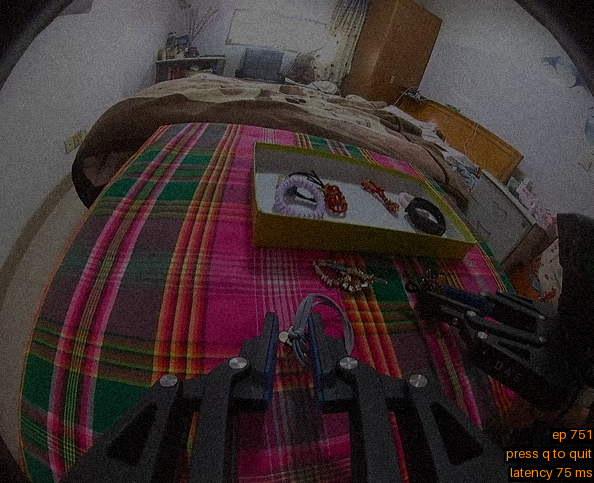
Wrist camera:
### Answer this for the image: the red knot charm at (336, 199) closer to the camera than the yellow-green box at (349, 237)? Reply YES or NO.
NO

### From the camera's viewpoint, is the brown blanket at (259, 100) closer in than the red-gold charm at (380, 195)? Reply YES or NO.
NO

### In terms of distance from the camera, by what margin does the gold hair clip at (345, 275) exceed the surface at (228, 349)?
roughly 60 millimeters

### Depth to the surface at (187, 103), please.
roughly 588 millimeters

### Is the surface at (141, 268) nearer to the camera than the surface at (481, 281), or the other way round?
the surface at (141, 268)

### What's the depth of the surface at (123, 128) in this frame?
roughly 475 millimeters

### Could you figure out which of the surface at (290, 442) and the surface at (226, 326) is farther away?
the surface at (226, 326)

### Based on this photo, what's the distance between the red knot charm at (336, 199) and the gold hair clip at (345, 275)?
roughly 94 millimeters

